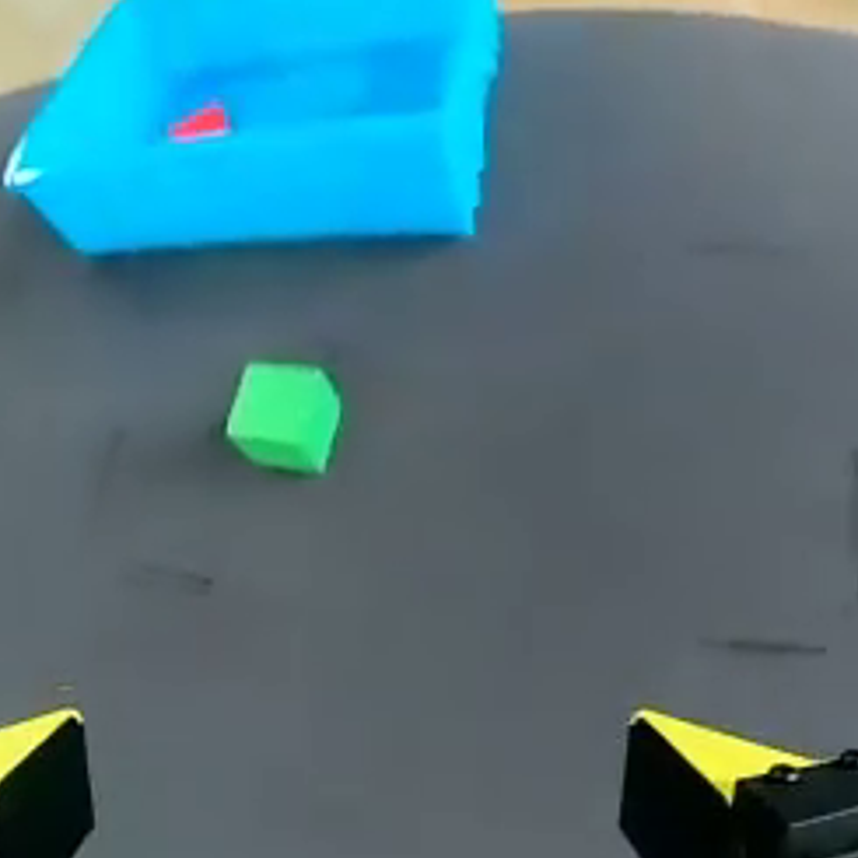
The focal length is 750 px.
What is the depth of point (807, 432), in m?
0.24
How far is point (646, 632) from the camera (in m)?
0.23
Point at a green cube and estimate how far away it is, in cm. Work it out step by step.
Pixel: (285, 421)
Edges: (232, 403), (337, 429)
Size in pixels = √((337 − 232)² + (429 − 403)²) = 108 px
True size ≈ 4.1 cm
Distance = focal length × true size ÷ size in pixels = 750 × 4.1 ÷ 108 = 28.5 cm
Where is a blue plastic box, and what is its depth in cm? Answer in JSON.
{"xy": [344, 54], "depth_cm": 38.4}
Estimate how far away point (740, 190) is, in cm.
28.8
